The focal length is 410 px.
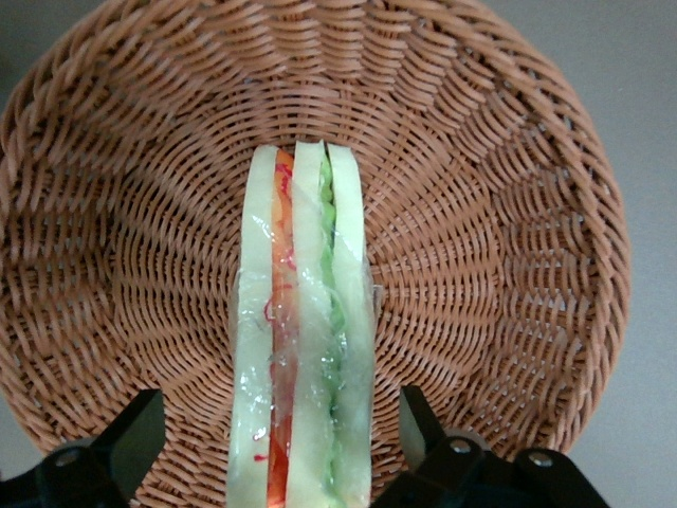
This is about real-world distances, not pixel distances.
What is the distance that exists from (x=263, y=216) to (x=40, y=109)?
0.098 metres

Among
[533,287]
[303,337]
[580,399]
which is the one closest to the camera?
[303,337]

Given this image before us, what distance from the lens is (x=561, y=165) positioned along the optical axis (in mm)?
170

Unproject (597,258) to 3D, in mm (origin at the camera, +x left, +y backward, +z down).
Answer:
(-108, -172, 0)

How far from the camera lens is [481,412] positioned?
0.734 feet

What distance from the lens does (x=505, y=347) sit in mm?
221

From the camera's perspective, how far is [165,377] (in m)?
0.234

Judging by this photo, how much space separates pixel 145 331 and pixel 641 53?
300mm

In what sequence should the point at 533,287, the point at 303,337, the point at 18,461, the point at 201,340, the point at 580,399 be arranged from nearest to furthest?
the point at 303,337, the point at 580,399, the point at 533,287, the point at 201,340, the point at 18,461

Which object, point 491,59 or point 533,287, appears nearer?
point 491,59

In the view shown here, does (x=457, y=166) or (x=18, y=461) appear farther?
(x=18, y=461)

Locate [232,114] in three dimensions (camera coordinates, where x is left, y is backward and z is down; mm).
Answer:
(54, -201, -71)

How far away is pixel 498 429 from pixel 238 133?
0.202 meters

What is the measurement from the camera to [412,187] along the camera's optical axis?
0.204m

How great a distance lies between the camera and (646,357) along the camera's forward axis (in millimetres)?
247

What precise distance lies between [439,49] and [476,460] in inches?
5.88

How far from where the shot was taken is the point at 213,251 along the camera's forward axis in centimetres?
21.5

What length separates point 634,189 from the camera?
8.79 inches

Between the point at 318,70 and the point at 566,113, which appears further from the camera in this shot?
the point at 318,70

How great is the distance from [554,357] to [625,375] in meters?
0.090

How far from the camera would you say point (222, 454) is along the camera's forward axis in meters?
0.242

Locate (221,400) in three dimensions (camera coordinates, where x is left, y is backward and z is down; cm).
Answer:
(6.9, -23.7, 8.2)

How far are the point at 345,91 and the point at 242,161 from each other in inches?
2.40
